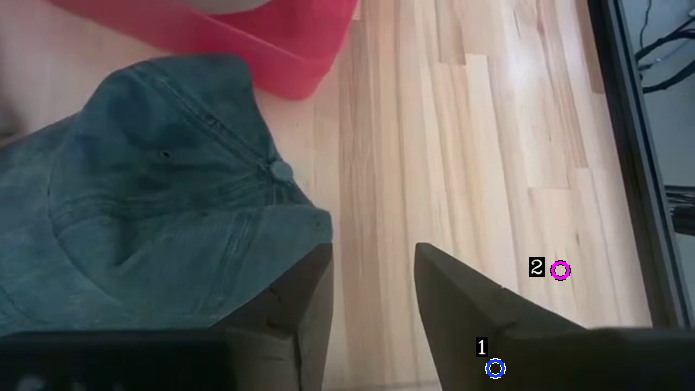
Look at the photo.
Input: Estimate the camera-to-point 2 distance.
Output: 29.8 cm, roughly.
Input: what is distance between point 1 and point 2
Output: approx 28.4 cm
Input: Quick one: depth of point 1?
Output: 6.2 cm, roughly.
